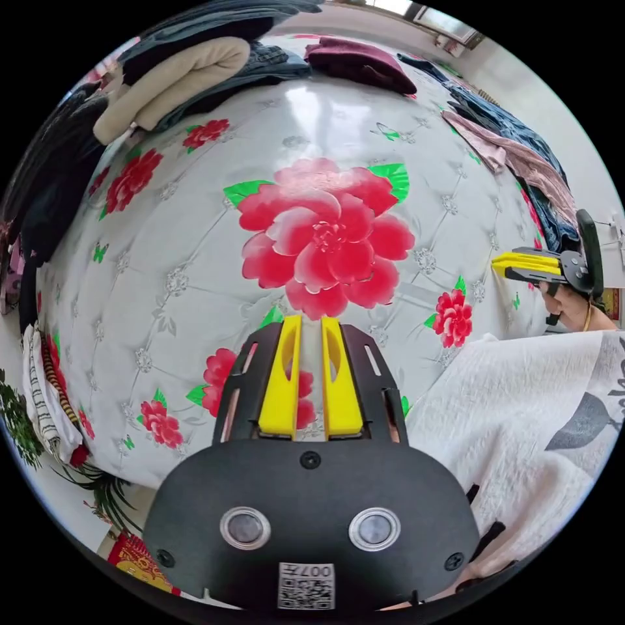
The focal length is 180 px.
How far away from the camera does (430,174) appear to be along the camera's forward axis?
20.5 cm

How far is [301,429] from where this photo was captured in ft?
0.646

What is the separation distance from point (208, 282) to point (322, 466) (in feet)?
0.671

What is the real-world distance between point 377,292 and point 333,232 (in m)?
0.084

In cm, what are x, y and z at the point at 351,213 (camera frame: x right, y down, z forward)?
(4.5, -12.3, 19.5)

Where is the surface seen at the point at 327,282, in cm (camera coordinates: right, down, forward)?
(1.4, -3.7, 19.5)

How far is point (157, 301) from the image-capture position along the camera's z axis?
181mm

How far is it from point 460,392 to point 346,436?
26.4cm

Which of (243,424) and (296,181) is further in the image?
(296,181)

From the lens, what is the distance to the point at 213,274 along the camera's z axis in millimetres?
186

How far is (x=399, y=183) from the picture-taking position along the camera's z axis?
20.0cm

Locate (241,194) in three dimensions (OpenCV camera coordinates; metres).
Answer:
(-0.089, -0.149, 0.185)

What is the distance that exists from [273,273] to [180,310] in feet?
0.399

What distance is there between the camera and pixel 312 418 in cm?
19.8

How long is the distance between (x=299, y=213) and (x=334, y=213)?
0.136 ft

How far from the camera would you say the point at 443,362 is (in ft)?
0.689

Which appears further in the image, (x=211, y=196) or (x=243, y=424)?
(x=211, y=196)

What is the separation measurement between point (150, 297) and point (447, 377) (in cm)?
41.5

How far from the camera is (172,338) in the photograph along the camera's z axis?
18.4cm

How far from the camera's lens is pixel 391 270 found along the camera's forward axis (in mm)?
201
